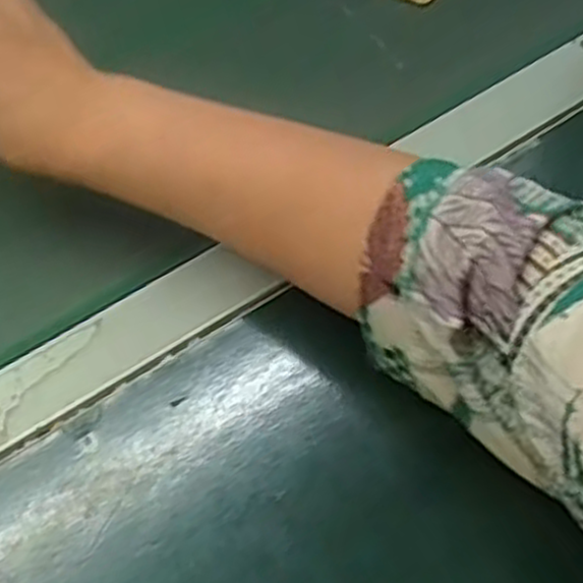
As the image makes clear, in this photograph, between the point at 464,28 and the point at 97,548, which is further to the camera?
the point at 464,28

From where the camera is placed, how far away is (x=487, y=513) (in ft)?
1.205

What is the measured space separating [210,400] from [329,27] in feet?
0.845

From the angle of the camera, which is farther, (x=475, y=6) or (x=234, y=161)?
(x=475, y=6)

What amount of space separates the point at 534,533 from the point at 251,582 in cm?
12.3

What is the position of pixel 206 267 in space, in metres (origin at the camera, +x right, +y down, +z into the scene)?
(-0.043, -0.013, 0.410)

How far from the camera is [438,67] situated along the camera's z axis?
1.589 feet

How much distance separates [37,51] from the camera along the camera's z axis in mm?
378

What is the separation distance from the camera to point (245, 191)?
14.15 inches

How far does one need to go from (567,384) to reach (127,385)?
206mm

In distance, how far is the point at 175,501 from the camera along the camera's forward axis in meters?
0.372

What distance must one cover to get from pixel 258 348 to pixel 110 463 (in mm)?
88

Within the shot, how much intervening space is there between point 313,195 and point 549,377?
0.120 meters

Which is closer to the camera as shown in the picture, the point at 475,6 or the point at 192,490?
the point at 192,490

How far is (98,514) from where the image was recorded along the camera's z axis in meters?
0.370

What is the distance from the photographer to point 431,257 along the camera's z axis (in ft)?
1.057

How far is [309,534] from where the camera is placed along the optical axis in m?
0.367

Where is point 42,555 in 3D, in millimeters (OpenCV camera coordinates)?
(-109, 114, 362)

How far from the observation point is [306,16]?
51.6 centimetres

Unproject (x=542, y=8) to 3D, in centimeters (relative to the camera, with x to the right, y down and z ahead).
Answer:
(15.0, -17.0, 48.2)

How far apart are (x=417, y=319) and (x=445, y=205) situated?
1.91 inches
